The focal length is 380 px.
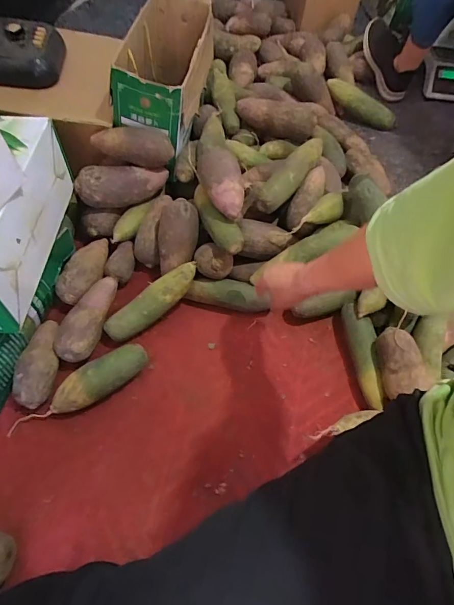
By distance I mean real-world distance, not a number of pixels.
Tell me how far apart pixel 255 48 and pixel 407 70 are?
0.47m

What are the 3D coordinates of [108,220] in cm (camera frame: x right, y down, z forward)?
(-25.5, -17.7, 81.3)

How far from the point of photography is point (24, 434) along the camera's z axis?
625mm

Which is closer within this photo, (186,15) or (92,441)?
(92,441)

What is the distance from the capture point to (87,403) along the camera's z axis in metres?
0.63

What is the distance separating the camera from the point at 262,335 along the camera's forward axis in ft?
2.45

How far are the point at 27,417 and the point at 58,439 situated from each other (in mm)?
67

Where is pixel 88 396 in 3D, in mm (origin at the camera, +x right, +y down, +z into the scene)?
(-229, 155, 625)

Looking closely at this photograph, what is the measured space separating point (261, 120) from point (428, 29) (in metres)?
0.53

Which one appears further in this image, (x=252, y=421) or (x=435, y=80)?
(x=435, y=80)

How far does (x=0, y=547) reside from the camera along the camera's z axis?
1.685 feet

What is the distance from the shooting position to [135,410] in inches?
25.99

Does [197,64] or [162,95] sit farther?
[197,64]

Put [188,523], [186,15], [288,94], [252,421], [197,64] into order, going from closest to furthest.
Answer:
1. [188,523]
2. [252,421]
3. [197,64]
4. [186,15]
5. [288,94]

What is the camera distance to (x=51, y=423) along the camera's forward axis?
25.05 inches

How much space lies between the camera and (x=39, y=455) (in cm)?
61.3

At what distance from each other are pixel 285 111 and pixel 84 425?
80.7 cm

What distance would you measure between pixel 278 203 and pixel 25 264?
462 mm

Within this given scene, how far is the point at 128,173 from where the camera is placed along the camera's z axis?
767 millimetres

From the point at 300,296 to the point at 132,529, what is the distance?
429 millimetres

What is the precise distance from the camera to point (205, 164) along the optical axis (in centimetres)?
72.0

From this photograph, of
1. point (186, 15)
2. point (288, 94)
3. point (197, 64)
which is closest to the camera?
point (197, 64)

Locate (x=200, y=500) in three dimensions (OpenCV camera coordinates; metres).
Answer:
(-0.041, 0.312, 0.595)
